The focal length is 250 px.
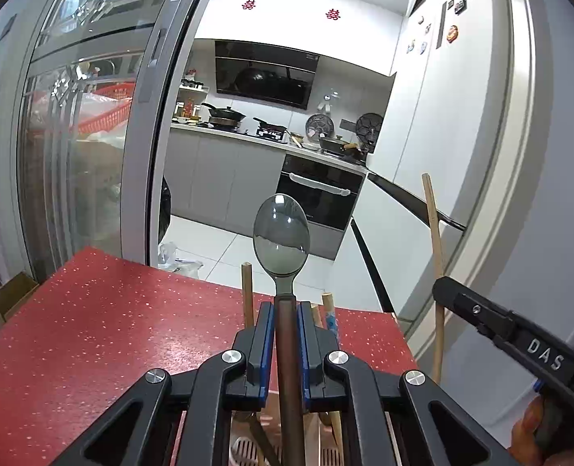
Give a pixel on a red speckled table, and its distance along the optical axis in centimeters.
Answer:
(83, 324), 26.8 centimeters

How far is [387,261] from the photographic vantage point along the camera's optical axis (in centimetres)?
72.4

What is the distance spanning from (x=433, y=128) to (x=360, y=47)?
4.505 feet

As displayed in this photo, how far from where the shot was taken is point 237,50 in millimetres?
1600

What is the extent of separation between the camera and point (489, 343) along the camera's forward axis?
38.5 centimetres

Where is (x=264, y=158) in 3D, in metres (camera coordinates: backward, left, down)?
(-1.729, 0.160, -0.538)

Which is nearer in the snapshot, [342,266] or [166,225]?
[166,225]

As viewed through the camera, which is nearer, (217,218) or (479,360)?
(479,360)

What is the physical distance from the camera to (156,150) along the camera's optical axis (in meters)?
0.40

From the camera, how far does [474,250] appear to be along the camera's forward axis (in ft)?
1.14

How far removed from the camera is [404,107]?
85.1 centimetres

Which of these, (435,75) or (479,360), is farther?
(435,75)

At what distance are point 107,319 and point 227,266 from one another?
1222 mm

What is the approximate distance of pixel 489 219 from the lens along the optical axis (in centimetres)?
32.2

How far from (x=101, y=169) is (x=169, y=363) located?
20.79 inches

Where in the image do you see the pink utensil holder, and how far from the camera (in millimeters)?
(244, 453), 175 millimeters

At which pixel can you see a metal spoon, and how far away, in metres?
(282, 236), 0.130 metres

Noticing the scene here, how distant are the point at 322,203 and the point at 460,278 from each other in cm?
147.2

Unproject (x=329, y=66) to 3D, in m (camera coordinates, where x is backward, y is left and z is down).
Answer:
(-1.829, -0.375, -1.486)

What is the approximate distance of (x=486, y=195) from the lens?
33.6 cm
